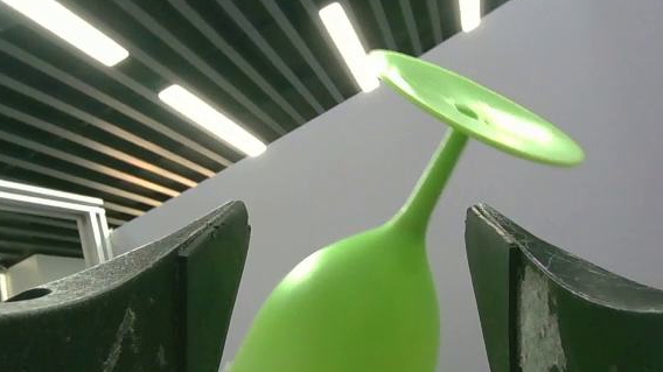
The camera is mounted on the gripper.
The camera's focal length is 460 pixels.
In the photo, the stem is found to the right of the gripper.
